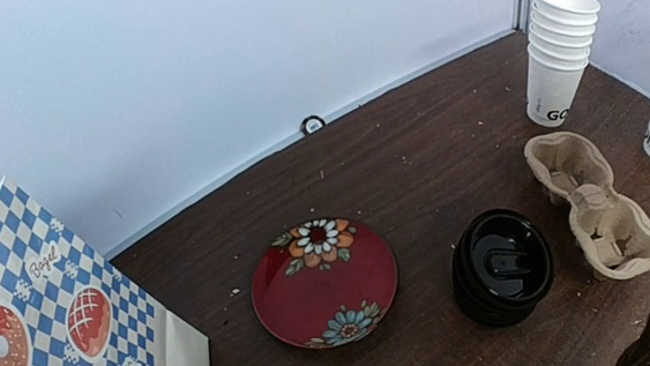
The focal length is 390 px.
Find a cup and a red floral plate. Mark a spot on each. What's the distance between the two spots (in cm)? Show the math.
Cup: at (554, 79), depth ≈ 43.6 cm
Red floral plate: at (323, 286), depth ≈ 41.1 cm
Difference across the image ≈ 40.2 cm
Depth difference = 43.6 - 41.1 = 2.5 cm
Distance = sqrt(difference across the image^2 + depth difference^2) = sqrt(40.2^2 + 2.5^2) = 40.3 cm
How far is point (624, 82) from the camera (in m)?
0.549
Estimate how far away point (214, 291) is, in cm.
44.0
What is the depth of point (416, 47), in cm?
63.1
